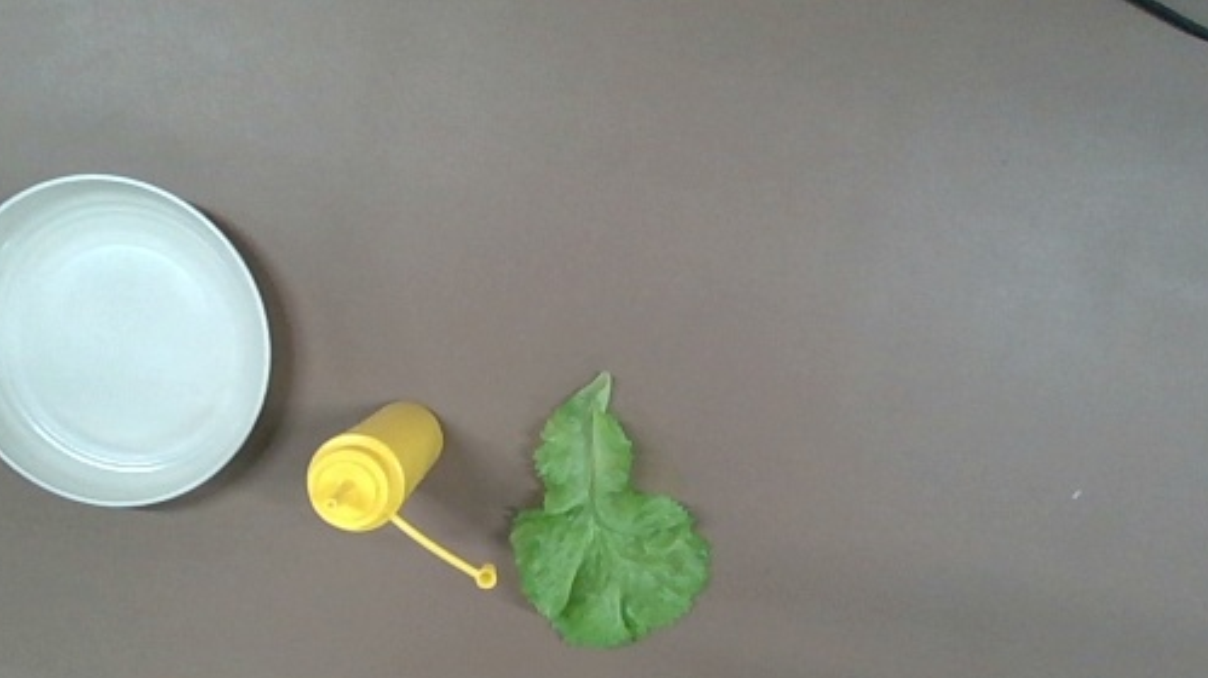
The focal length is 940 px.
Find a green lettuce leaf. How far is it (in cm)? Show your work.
Pixel: (611, 558)
Edges: (540, 440), (652, 630)
Size in pixels = √((652 - 540)² + (630 - 440)²) = 221 px
Real size ≈ 14.1 cm
Distance from the camera = focal length · real size / size in pixels = 940 · 14.1 / 221 = 60.0 cm
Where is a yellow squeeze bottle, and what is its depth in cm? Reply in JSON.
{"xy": [364, 473], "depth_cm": 43.4}
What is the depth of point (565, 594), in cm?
57.8
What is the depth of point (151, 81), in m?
0.55
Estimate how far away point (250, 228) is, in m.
0.57
